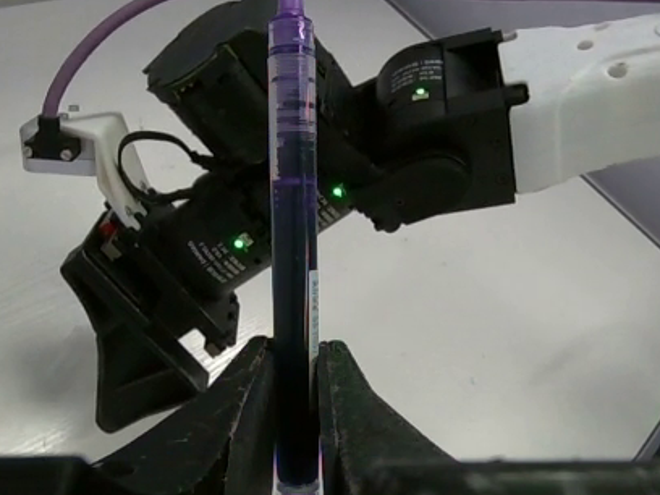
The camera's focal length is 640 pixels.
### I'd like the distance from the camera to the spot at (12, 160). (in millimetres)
508

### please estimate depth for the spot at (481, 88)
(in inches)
11.5

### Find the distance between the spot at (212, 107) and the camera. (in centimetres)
27.9

